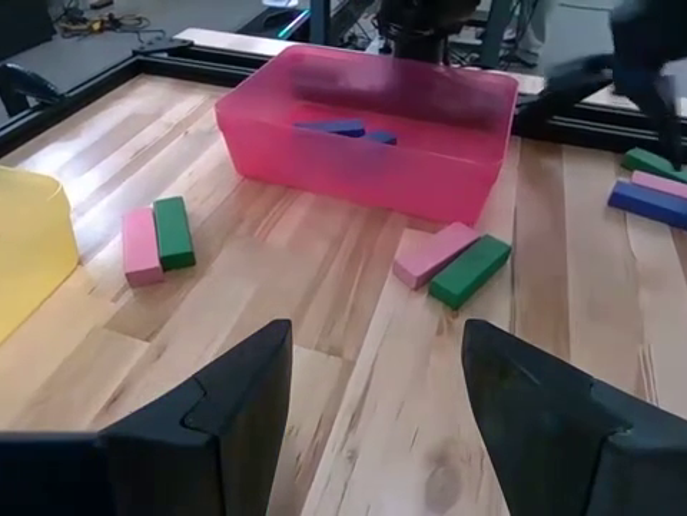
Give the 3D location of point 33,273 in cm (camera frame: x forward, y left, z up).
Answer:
(31.4, 21.2, -1.0)

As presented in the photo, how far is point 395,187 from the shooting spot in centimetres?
39.2

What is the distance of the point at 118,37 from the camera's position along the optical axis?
129.21 inches

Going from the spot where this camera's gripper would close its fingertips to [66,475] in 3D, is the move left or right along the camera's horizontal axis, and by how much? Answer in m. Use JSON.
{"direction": "left", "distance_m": 0.031}

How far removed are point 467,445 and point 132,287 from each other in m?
0.26

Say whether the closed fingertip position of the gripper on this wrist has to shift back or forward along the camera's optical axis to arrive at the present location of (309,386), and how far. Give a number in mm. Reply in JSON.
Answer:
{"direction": "forward", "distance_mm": 176}

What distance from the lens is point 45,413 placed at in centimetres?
26.8

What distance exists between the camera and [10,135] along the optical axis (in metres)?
0.48

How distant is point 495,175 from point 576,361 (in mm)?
146

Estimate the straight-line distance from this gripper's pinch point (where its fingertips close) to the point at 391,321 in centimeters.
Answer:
21.8

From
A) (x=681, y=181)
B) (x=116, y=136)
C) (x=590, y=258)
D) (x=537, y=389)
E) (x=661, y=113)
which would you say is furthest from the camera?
(x=116, y=136)

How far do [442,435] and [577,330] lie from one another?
0.13 meters

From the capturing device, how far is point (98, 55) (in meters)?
3.05

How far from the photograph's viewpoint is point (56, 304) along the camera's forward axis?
1.078ft

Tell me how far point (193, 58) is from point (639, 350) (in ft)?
2.07

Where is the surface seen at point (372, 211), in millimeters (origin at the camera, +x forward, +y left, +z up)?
(417, -26, 41)

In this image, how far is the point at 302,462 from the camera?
25.1 centimetres

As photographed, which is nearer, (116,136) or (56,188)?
(56,188)

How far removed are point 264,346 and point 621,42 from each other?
352 mm

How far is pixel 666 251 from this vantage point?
0.39 metres

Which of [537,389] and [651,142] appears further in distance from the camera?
[651,142]

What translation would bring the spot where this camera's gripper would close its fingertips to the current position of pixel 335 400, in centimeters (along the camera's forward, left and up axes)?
(17.0, 1.4, -6.6)

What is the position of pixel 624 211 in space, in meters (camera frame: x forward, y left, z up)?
(0.429, -0.261, 0.043)

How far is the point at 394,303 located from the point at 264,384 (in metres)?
0.27

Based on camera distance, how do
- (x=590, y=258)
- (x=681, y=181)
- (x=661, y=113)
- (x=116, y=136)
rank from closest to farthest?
(x=661, y=113)
(x=590, y=258)
(x=681, y=181)
(x=116, y=136)

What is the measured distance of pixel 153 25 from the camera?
3455 mm

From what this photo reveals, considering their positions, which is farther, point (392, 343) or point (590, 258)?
point (590, 258)
